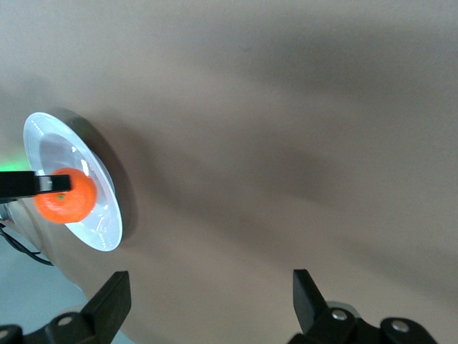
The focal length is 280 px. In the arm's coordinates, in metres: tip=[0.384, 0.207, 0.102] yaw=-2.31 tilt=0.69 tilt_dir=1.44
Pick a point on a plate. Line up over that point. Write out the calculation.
Plate: at (54, 147)
Going straight down, the gripper lands at: (283, 195)
Gap right in the image ≈ -0.352 m
Gap up in the image ≈ -0.025 m, ignoring height (the point only appears above the landing spot because of the viewpoint)
Image right, in the arm's axes = (cos(yaw), sin(yaw)) = (cos(-2.31), sin(-2.31)) = (-0.674, -0.739)
Image up, in the arm's axes = (-sin(yaw), cos(yaw)) = (0.739, -0.674)
Move = gap right × image right + gap up × image up = -0.352 × (-0.674, -0.739) + (-0.025) × (0.739, -0.674) = (0.219, 0.277) m
New position = tip + move = (0.384, 0.207) + (0.219, 0.277) = (0.603, 0.484) m
Distance to move = √(0.219² + 0.277²) = 0.353 m
Lined up before the move (within 0.02 m)? 0.353 ≥ 0.02, so no
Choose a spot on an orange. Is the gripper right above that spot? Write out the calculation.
Orange: at (67, 207)
Going straight down, the gripper lands at: (283, 195)
Gap right in the image ≈ -0.266 m
Gap up in the image ≈ -0.075 m
Image right, in the arm's axes = (cos(yaw), sin(yaw)) = (cos(-2.31), sin(-2.31)) = (-0.674, -0.739)
Image up, in the arm's axes = (-sin(yaw), cos(yaw)) = (0.739, -0.674)
Move = gap right × image right + gap up × image up = -0.266 × (-0.674, -0.739) + (-0.075) × (0.739, -0.674) = (0.124, 0.247) m
New position = tip + move = (0.384, 0.207) + (0.124, 0.247) = (0.508, 0.454) m
Distance to move = √(0.124² + 0.247²) = 0.276 m
Lined up (within 0.02 m)? 0.276 ≥ 0.02, so no
